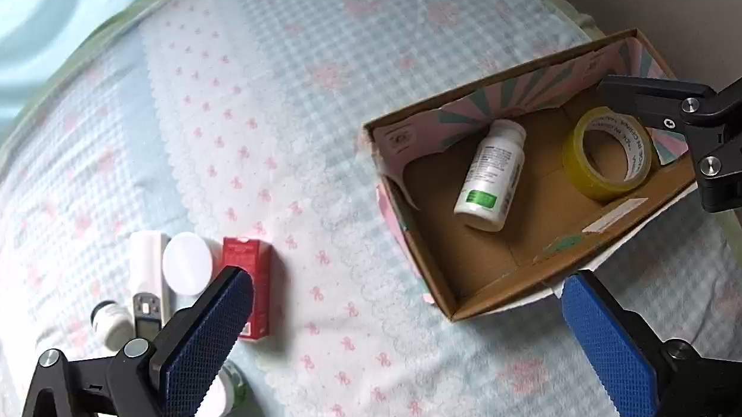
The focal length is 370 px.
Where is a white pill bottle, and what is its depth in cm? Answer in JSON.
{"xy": [491, 176], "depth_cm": 33.4}
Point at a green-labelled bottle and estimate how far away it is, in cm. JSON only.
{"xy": [231, 392], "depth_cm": 28.3}
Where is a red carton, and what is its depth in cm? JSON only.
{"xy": [256, 260], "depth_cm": 33.4}
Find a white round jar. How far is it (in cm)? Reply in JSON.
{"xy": [189, 264], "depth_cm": 32.7}
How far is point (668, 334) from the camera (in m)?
0.307
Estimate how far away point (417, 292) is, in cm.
35.3
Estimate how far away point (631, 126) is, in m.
0.351
